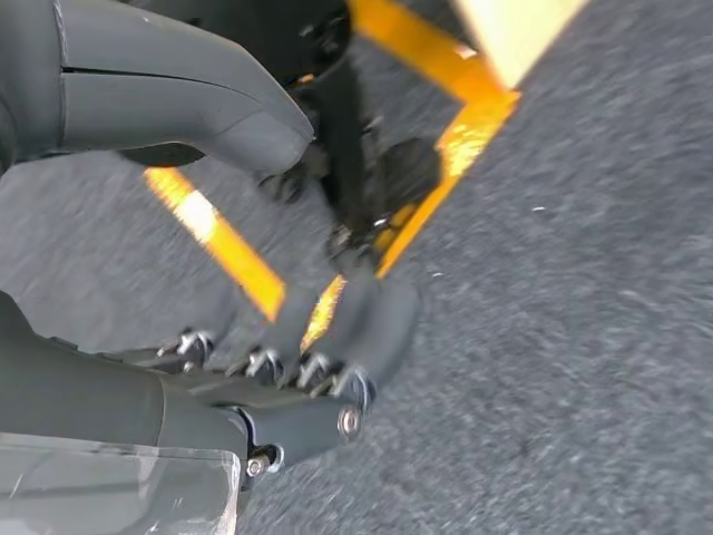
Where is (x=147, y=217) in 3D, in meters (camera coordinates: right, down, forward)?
(-0.436, -0.104, 0.963)

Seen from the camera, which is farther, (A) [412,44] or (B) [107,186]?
(B) [107,186]

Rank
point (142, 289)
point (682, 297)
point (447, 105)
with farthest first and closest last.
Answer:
1. point (142, 289)
2. point (447, 105)
3. point (682, 297)

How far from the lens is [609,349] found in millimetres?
656

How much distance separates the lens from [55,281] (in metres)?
1.068

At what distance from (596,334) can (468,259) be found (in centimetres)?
19.6

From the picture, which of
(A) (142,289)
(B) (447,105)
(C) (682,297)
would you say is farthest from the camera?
(A) (142,289)

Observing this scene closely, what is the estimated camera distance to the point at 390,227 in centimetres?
78.2

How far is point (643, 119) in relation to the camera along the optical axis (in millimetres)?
657

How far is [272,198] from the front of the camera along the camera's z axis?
852mm

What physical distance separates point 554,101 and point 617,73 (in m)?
0.080

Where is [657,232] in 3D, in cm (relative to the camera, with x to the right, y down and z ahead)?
(37.8, -4.4, 64.3)

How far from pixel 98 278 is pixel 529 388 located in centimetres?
88.5

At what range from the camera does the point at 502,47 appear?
63.0 centimetres

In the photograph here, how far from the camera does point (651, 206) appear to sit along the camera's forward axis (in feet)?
2.125

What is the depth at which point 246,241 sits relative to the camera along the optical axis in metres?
0.869

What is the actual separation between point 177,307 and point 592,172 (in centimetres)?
74.2

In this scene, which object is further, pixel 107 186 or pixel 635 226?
pixel 107 186

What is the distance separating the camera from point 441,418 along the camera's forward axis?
737mm

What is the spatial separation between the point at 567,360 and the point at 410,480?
0.298 m

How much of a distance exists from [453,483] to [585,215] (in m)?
0.426

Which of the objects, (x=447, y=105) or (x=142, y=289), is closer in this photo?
(x=447, y=105)

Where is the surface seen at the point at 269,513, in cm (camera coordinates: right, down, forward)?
(-16.3, 45.5, 86.5)
